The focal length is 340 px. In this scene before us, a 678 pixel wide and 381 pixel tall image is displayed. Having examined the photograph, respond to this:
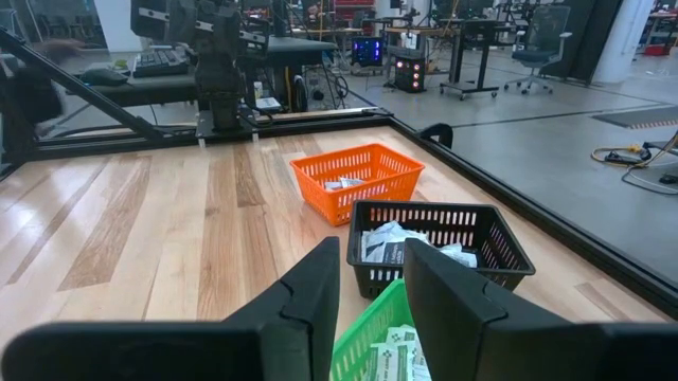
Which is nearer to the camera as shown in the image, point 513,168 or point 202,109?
point 202,109

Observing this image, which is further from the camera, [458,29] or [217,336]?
[458,29]

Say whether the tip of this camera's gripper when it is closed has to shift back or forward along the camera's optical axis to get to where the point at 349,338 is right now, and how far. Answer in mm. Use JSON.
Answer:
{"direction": "forward", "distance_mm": 106}

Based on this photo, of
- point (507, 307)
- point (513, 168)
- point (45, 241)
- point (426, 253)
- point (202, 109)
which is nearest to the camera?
point (507, 307)

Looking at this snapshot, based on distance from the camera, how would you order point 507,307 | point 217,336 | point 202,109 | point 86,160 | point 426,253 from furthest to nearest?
1. point 202,109
2. point 86,160
3. point 426,253
4. point 507,307
5. point 217,336

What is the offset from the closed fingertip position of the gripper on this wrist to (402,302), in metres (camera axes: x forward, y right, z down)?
(0.158, 0.037, 0.067)

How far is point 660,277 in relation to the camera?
336 millimetres

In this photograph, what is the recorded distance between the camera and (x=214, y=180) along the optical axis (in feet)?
1.73

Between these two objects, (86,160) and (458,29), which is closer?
(86,160)

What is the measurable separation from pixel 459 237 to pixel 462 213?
28 millimetres

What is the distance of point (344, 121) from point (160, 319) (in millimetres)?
598

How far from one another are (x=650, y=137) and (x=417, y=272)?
3.50m

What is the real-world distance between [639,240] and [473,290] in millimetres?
1904

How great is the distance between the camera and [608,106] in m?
3.25

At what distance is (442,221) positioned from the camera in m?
0.39

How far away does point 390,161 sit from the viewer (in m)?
0.53

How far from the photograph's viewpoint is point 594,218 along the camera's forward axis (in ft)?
5.36

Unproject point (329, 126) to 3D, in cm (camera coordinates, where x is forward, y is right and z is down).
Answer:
(77.6, -2.5, -14.8)

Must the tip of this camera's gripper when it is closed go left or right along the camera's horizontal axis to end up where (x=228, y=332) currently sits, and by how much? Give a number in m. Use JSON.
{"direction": "left", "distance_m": 0.022}

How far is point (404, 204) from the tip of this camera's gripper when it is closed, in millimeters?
287

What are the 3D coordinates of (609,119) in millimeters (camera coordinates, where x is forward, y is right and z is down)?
(3026, 2392, -651)

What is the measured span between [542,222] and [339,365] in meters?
0.34

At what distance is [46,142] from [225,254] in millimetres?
530

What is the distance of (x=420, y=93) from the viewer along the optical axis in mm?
3569

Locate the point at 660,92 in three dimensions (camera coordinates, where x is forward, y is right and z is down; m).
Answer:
(3.450, 3.238, -1.010)

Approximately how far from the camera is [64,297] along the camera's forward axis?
0.30 metres

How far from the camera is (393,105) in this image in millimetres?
3137
